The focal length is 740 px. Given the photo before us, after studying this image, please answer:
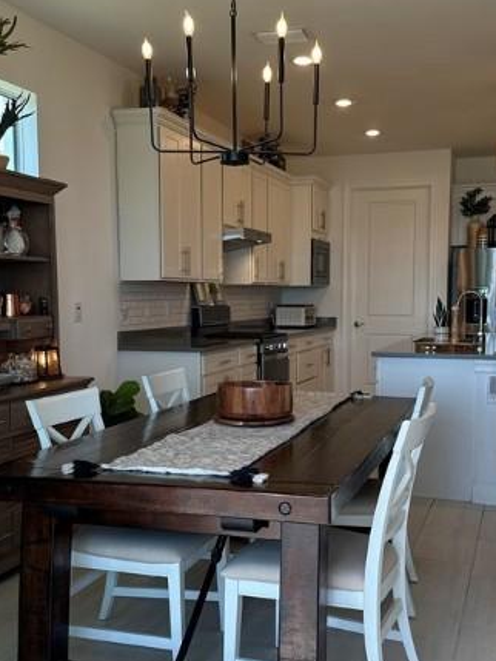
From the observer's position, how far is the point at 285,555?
6.39ft

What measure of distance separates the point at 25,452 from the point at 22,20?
2214 mm

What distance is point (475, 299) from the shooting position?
25.5ft

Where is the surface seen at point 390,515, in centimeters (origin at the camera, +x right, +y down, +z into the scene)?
(42, 54, 216)

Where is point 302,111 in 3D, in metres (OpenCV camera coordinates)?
(0.44, -1.74, 5.95)

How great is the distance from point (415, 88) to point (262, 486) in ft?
13.4

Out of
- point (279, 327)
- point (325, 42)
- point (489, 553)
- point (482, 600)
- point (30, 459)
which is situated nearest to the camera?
point (30, 459)

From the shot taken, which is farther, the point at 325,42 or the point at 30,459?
the point at 325,42

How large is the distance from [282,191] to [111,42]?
2.91m

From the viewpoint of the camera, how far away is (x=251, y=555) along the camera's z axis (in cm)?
226

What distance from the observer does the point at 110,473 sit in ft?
6.81

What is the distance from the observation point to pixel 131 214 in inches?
184

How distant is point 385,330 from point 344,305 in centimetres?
52

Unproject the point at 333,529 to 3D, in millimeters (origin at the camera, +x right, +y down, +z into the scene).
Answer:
(299, 695, 2563)

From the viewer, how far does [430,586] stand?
3140 millimetres

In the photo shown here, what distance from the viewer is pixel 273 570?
2.14 m

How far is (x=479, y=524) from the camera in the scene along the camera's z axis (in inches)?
156

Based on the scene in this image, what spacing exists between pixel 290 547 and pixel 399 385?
2.84 m

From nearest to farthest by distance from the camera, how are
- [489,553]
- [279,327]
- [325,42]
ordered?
1. [489,553]
2. [325,42]
3. [279,327]

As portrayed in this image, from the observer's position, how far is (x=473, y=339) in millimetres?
5893

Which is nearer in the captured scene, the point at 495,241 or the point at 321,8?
the point at 321,8

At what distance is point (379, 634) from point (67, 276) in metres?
2.79

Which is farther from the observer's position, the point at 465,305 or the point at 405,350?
the point at 465,305
